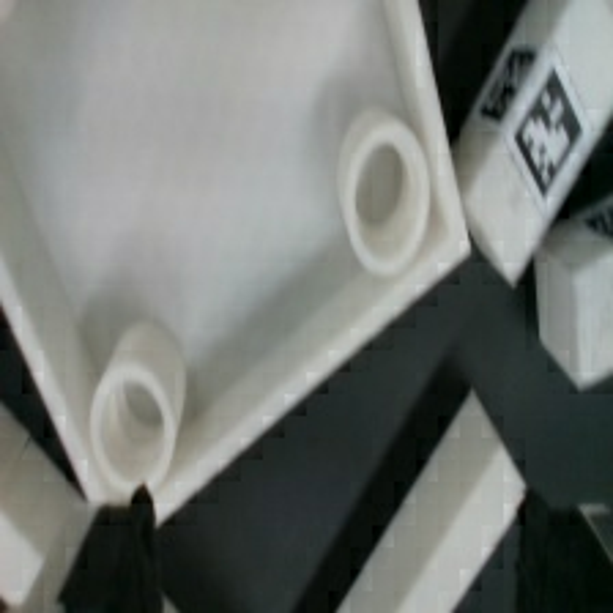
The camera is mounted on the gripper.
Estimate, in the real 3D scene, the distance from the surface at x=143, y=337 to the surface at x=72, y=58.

I'd say 6.6 cm.

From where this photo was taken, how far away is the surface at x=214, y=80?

16.9 cm or so.

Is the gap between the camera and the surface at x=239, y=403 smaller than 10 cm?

no

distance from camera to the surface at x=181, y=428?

19.3 cm from the camera.

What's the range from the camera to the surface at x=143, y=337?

Maybe 18.2 cm.

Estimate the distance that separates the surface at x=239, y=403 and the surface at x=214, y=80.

Around 7.7 cm, point to point.

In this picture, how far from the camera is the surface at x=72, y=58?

Depth: 16.3 cm.

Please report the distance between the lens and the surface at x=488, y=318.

The depth is 20.1 cm.

